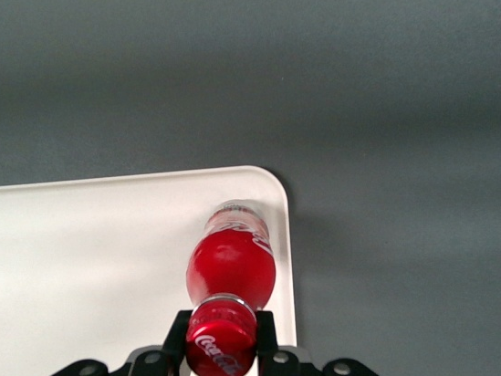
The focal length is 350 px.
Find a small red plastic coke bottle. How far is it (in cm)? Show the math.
Pixel: (231, 269)
Opposite edges: (187, 281), (266, 302)
Size in pixels = √((266 − 187)² + (302 − 281)²) = 82 px
Actual size ≈ 4.2 cm
Distance from the camera = focal length × actual size / size in pixels = 350 × 4.2 / 82 = 17.9 cm
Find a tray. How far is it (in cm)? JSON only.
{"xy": [67, 271], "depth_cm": 33.3}
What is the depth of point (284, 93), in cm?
29.9
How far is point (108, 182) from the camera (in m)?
0.320
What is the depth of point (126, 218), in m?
0.322
